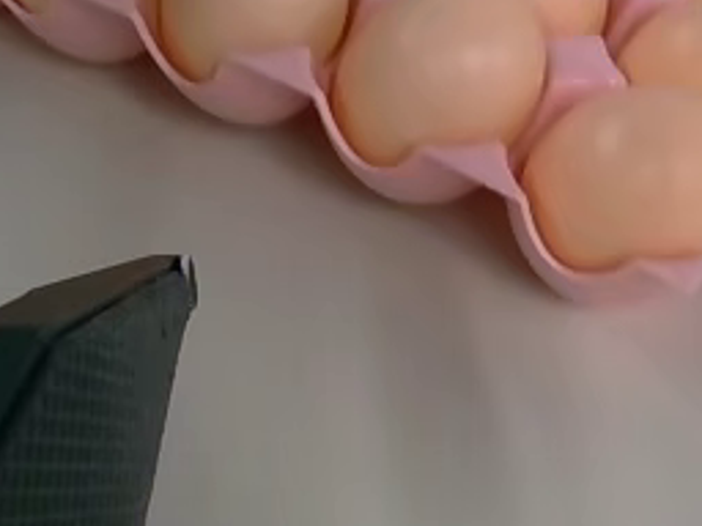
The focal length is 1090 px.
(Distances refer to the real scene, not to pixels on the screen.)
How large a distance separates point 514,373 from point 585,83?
2.49 inches

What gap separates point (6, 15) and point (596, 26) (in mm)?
149

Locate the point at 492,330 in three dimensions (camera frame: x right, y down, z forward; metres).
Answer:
(0.029, 0.014, 0.221)

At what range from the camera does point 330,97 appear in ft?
0.754

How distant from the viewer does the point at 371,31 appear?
22.2 cm

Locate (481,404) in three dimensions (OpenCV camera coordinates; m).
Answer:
(0.025, 0.027, 0.208)

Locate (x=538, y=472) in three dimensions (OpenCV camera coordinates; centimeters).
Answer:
(3.4, 3.8, 19.7)

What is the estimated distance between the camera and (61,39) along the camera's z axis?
0.255 m

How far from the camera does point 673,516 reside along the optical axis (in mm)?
191

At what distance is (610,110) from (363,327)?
65 mm

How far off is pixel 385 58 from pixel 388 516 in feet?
0.290

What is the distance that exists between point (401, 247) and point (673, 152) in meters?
0.066

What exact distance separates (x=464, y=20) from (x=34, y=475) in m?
0.159

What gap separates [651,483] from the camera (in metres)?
0.196

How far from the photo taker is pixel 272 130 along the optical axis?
10.28 inches

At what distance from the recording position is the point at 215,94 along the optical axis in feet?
0.774

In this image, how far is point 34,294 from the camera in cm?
8.9

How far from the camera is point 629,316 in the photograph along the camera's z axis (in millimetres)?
227
